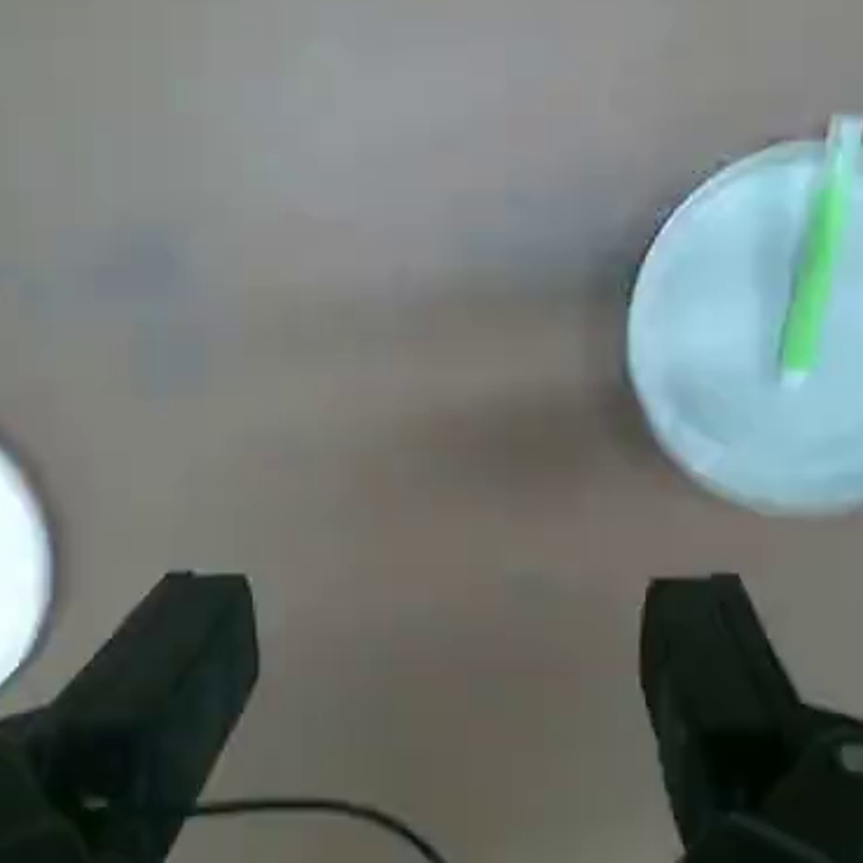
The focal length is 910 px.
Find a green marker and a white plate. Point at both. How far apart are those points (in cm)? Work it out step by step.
Green marker: at (845, 132), depth ≈ 43.3 cm
White plate: at (824, 443), depth ≈ 46.8 cm
Difference across the image ≈ 15.4 cm
Depth difference = 46.8 − 43.3 = 3.5 cm
Distance = √(difference across the image² + depth difference²) = √(15.4² + 3.5²) = 15.8 cm
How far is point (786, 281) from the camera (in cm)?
45.9
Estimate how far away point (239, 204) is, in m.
0.456
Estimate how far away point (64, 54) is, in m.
0.445
